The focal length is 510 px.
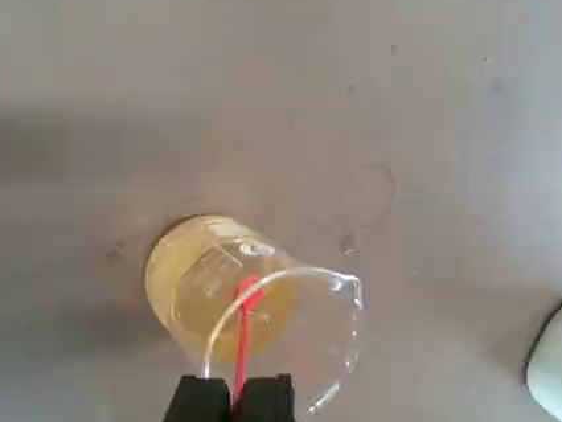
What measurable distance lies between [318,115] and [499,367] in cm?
31.9

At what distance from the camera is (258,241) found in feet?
0.796

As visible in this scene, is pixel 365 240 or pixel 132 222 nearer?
pixel 132 222

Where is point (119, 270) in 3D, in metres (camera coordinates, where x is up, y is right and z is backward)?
(-0.032, -0.085, -0.266)

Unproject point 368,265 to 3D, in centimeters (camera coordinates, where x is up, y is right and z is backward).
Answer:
(-3.8, 6.0, -35.2)

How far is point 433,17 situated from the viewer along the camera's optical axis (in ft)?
1.046

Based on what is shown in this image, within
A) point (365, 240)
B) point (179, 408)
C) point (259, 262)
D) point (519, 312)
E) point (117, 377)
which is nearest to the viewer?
point (179, 408)

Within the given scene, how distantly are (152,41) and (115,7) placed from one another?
21 millimetres

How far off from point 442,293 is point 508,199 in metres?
0.090

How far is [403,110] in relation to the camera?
1.078 feet

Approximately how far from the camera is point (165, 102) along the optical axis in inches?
10.01

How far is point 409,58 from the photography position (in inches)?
12.56

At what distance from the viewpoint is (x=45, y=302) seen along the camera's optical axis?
0.826 feet

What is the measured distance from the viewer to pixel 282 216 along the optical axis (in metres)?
0.306

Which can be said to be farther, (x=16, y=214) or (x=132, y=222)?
(x=132, y=222)

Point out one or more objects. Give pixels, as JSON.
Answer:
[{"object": "red stick", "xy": [242, 347]}]

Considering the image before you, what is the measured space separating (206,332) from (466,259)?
25.8 centimetres

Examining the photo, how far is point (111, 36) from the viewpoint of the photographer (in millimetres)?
234
